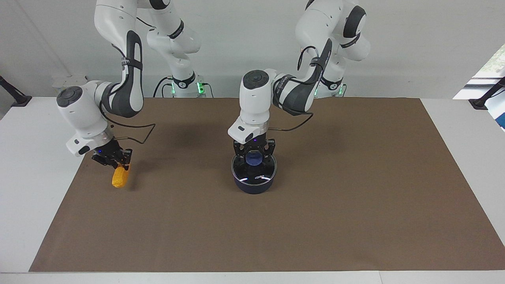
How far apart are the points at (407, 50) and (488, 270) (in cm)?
150.1
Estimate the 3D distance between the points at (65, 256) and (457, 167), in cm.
151.6
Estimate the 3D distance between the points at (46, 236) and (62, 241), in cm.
6.3
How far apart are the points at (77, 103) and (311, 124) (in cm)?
89.8
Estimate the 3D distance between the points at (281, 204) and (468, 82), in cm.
211.3
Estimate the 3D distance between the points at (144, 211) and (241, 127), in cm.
50.1
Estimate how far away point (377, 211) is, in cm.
89.7
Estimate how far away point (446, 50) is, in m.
1.76
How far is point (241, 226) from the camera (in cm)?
86.0
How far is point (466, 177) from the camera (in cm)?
99.1
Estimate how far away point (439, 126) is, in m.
1.15
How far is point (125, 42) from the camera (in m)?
0.71
